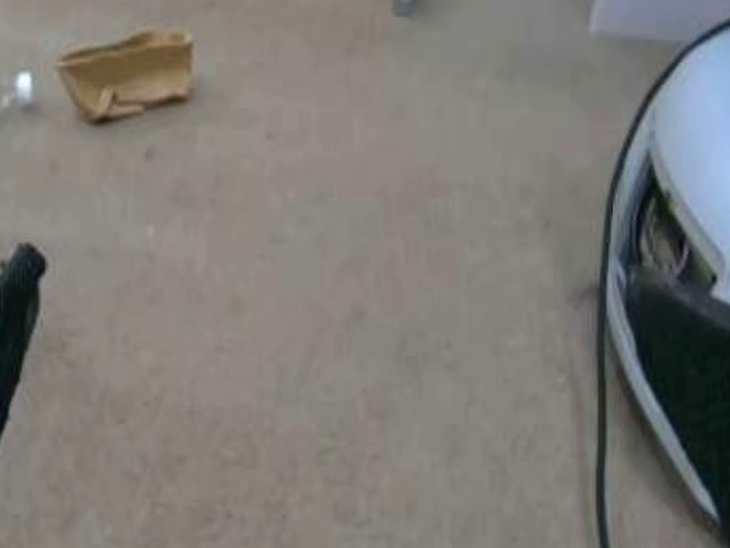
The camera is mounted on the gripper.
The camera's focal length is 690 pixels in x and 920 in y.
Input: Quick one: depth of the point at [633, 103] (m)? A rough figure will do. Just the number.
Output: 1.23
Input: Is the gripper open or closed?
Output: It looks open
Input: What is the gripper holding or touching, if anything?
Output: Nothing that can be seen
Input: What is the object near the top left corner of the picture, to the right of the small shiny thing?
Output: It is a crumpled brown piece of paper or cardboard, possibly a small paper bag.
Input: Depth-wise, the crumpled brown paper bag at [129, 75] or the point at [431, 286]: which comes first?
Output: point at [431, 286]
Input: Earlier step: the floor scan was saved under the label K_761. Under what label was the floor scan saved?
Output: K_761
